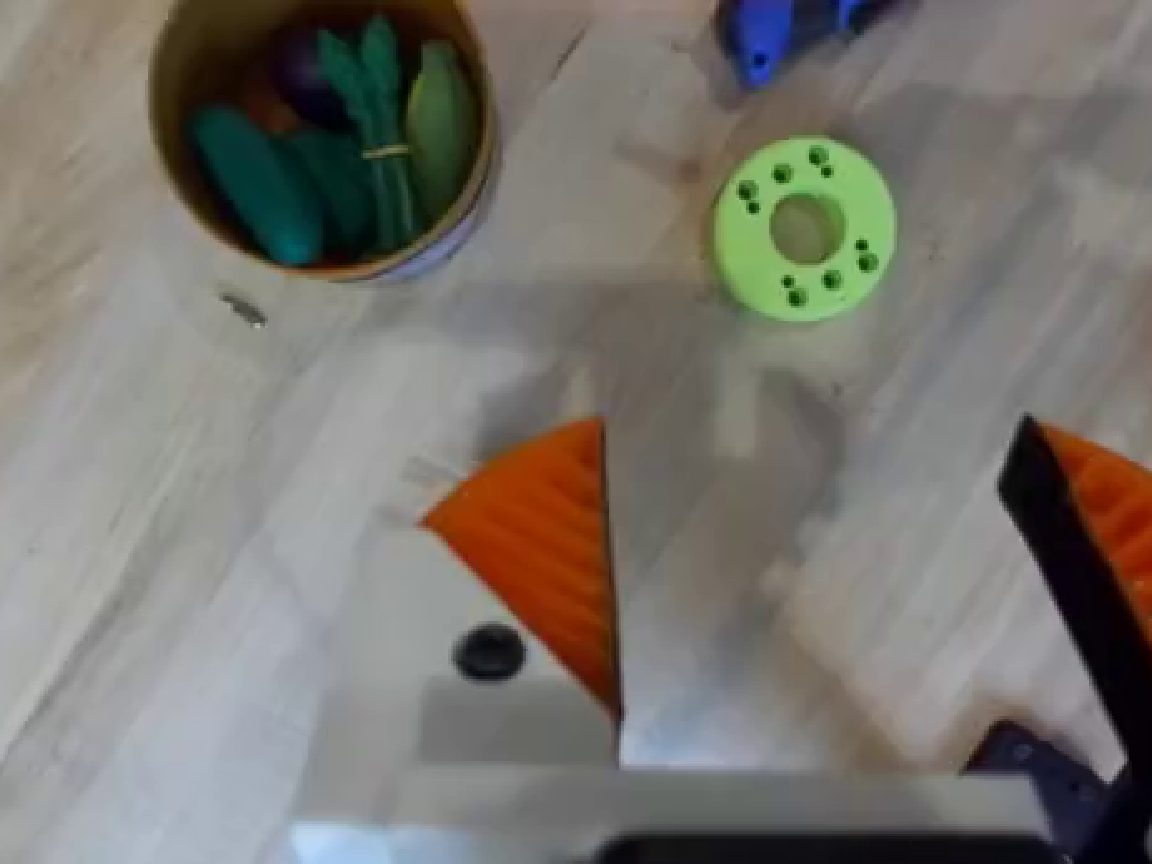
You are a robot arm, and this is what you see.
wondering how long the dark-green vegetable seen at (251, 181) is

0.078 m

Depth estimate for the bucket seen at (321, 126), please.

0.432 m

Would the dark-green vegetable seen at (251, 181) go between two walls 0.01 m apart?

nope

